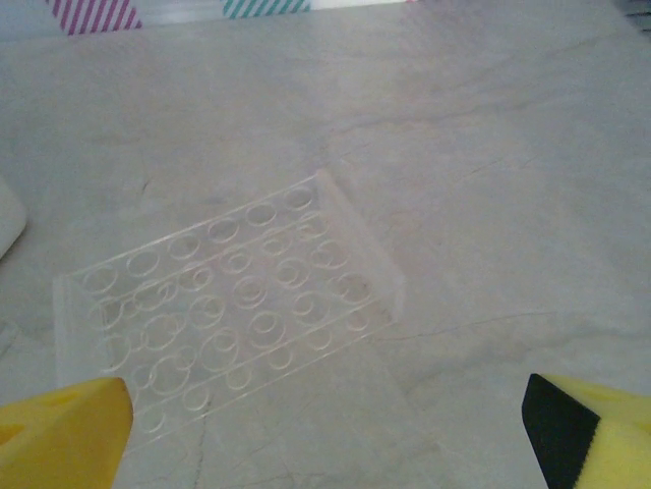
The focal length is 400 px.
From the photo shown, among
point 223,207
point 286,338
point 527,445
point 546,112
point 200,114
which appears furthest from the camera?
point 200,114

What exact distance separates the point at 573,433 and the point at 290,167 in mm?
209

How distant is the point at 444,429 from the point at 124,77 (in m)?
0.365

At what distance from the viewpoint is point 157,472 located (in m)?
0.155

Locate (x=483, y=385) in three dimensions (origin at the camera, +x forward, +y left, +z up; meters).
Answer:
(0.162, -0.067, -0.057)

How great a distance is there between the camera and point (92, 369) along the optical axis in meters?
0.184

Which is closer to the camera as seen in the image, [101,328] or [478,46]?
[101,328]

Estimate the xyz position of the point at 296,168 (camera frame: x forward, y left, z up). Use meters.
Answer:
(0.253, 0.015, 0.049)

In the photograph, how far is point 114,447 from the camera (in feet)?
0.285

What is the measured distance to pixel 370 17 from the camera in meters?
0.369

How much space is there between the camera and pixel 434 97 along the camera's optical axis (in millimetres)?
285

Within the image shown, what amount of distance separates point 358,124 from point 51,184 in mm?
212

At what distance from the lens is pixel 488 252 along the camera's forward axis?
0.201 m

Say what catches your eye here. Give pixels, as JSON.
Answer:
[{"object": "clear tube rack", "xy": [223, 306]}]

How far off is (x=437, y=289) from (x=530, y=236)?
5.9 centimetres

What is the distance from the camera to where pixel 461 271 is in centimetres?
19.6

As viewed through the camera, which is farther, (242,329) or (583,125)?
(583,125)

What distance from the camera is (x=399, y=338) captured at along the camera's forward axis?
178 mm
